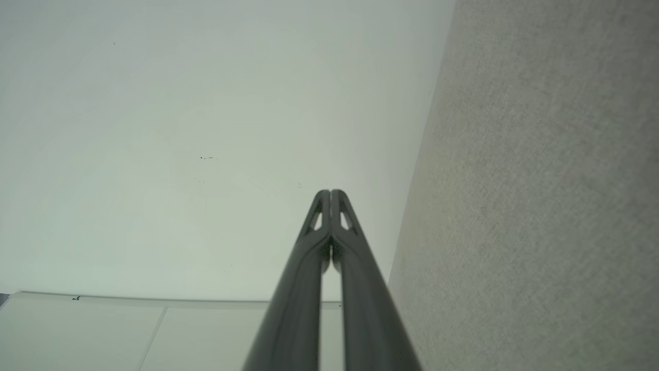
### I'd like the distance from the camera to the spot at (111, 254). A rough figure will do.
89 centimeters or so.

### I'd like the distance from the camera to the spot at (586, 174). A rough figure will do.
13 centimeters or so.

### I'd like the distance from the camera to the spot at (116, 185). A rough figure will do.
72 centimeters or so.

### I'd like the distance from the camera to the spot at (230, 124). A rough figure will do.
62 centimeters or so.

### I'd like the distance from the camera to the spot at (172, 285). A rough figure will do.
100 centimeters or so.

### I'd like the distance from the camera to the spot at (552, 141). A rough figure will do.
14 centimeters or so.

